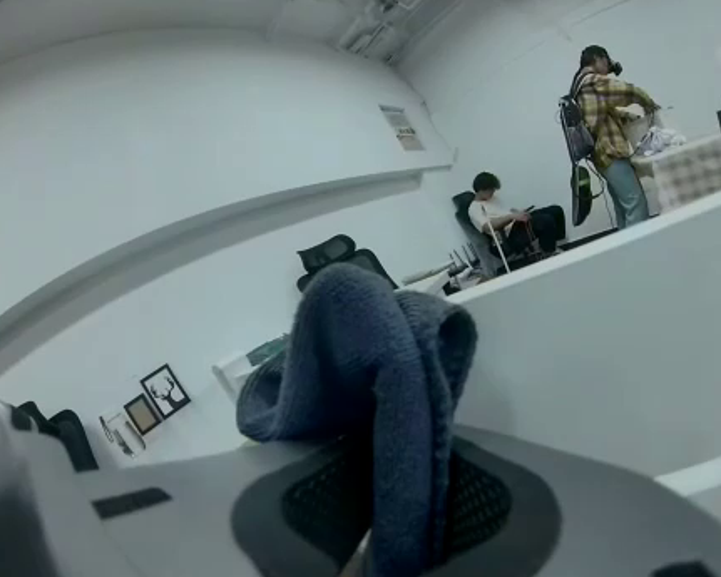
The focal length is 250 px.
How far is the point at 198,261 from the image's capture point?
3.925 feet

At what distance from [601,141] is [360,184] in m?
1.625

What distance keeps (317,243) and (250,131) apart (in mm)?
779

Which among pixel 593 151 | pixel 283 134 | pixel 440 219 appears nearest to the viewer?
pixel 593 151

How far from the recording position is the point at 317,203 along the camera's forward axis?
5.419ft

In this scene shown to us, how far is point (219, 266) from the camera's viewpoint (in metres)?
1.250

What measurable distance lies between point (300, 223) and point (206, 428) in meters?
1.204

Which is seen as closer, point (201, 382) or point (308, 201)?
point (201, 382)

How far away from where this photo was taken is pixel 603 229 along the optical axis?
68.38 inches

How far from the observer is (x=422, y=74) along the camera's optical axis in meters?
2.381

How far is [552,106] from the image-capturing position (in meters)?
1.652

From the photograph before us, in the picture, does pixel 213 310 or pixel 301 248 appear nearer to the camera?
pixel 213 310

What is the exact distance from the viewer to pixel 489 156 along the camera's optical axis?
230.8 cm

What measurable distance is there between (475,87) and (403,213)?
1.668 metres

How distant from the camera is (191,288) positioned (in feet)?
3.788

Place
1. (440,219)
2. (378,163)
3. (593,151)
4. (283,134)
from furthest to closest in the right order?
(440,219)
(378,163)
(283,134)
(593,151)

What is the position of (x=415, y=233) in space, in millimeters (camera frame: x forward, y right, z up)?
(2120, 464, 480)

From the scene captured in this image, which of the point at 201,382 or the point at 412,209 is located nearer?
the point at 201,382

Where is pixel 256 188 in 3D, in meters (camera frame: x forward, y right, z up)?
(1.290, -0.555, 0.524)

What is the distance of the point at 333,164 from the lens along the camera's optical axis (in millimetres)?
1629

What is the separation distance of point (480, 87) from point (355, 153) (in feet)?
5.480

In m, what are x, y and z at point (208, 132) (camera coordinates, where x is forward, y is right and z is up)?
(1.192, -0.842, 0.824)

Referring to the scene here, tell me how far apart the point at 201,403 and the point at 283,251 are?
2.900ft
